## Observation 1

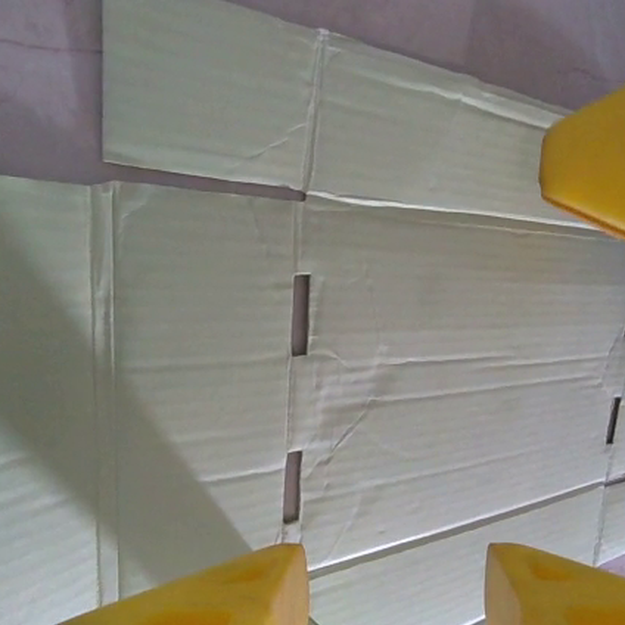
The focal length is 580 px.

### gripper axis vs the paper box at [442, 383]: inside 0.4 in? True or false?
false

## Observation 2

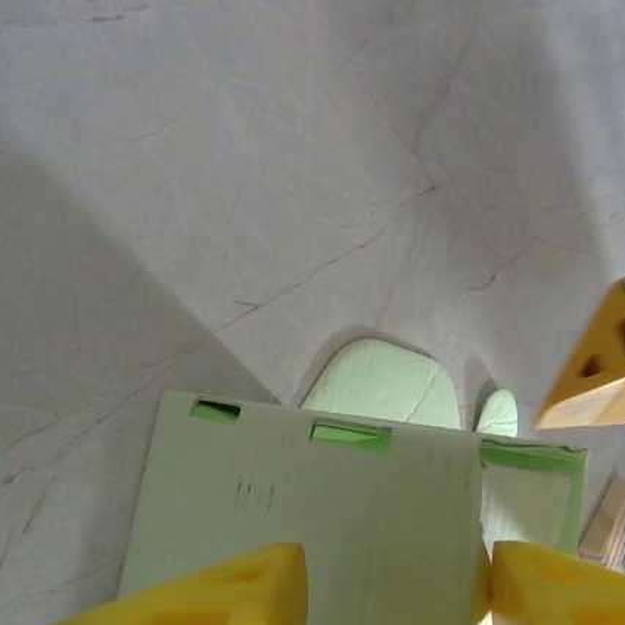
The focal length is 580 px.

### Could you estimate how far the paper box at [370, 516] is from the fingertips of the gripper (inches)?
0.4 in

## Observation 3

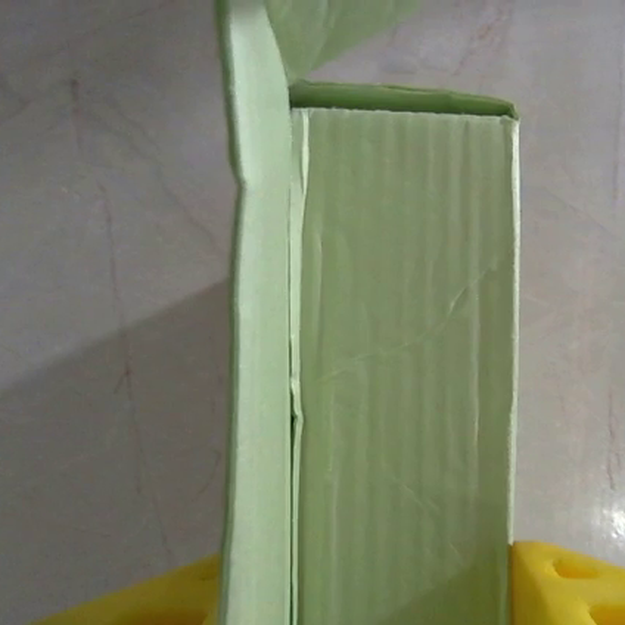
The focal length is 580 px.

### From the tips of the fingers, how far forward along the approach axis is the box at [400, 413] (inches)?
0.3 in

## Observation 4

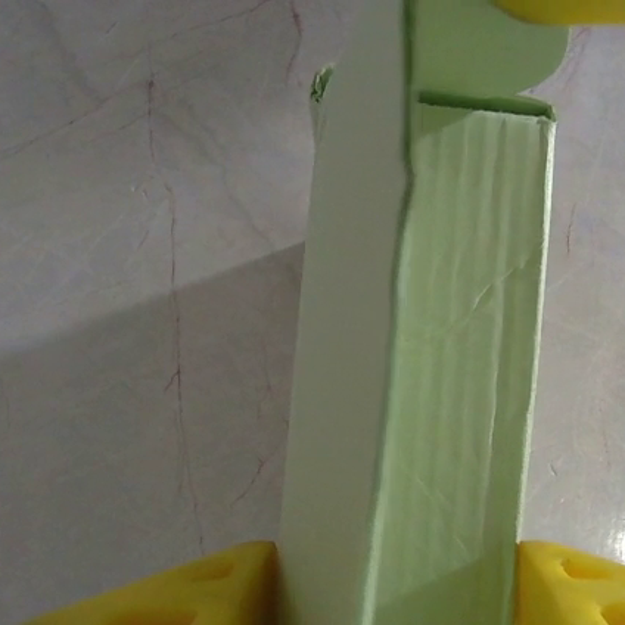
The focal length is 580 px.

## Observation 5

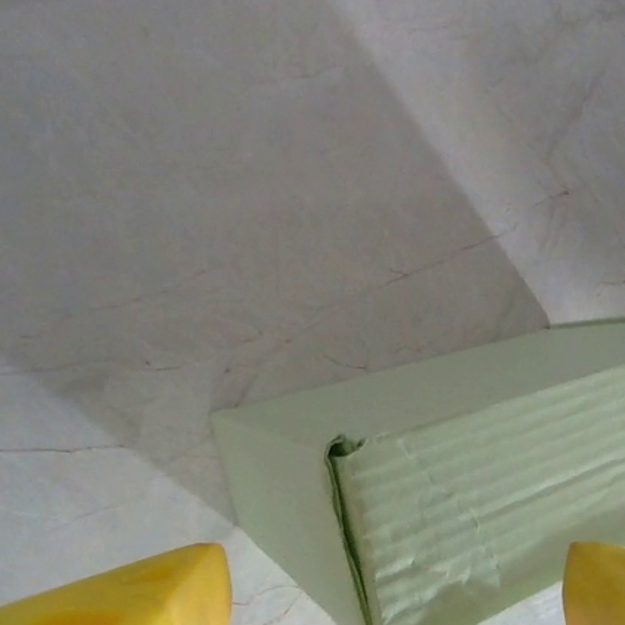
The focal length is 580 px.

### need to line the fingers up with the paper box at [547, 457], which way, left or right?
right

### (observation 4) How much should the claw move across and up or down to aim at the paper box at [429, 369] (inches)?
0.2 in right, then 1.3 in up

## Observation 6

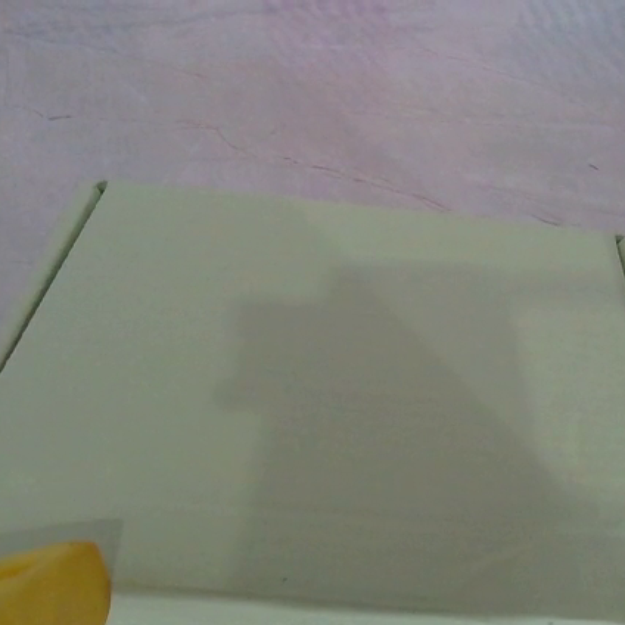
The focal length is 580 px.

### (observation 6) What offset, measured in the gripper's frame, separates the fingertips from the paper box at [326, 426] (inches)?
0.5 in left, then 0.3 in up, then 1.2 in forward

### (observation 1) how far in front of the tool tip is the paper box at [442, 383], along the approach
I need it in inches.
3.5 in

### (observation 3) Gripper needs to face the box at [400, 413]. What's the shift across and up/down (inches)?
0.0 in right, then 1.0 in up

